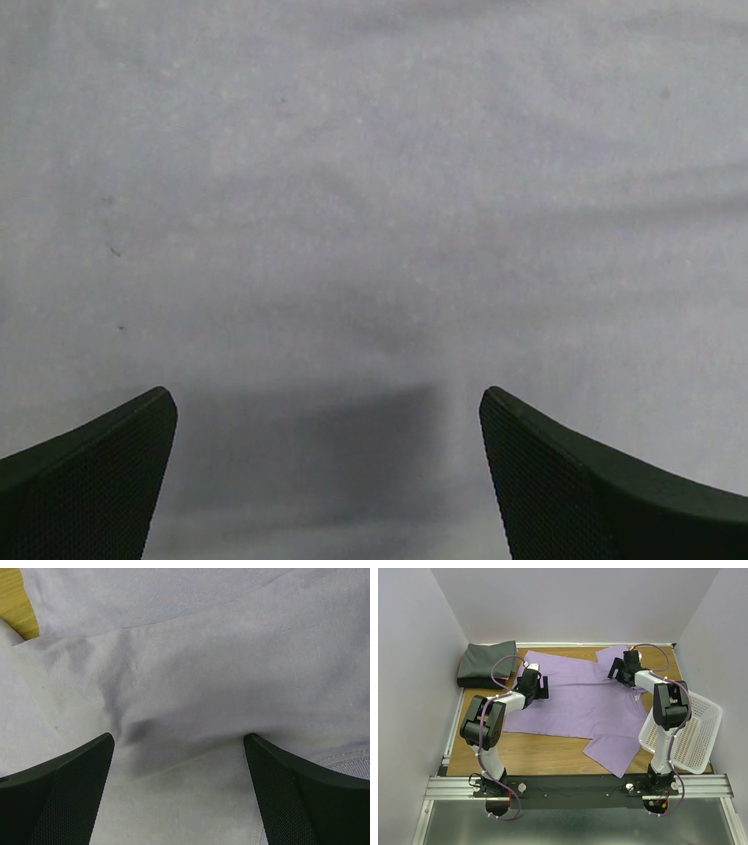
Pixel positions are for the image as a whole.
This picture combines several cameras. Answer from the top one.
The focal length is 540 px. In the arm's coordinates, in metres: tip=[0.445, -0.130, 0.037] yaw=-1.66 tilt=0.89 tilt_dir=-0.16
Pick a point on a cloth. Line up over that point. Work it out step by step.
Cloth: pixel (344, 243)
Spot straight below the gripper: (320, 392)
Offset right in the picture ≈ 0.008 m
Offset up in the picture ≈ 0.046 m
Picture right, in the arm's axes = (cos(yaw), sin(yaw)) = (cos(-1.66), sin(-1.66)) = (-0.089, -0.996)
Picture up, in the arm's axes = (-sin(yaw), cos(yaw)) = (0.996, -0.089)
Move = offset right × picture right + offset up × picture up = 0.008 × (-0.089, -0.996) + 0.046 × (0.996, -0.089) = (0.045, -0.012) m
Goal = tip + move = (0.445, -0.130) + (0.045, -0.012) = (0.490, -0.142) m
Distance to move = √(0.045² + (-0.012)²) = 0.047 m
Lined up before the move (within 0.02 m)? 0.047 ≥ 0.02, so no
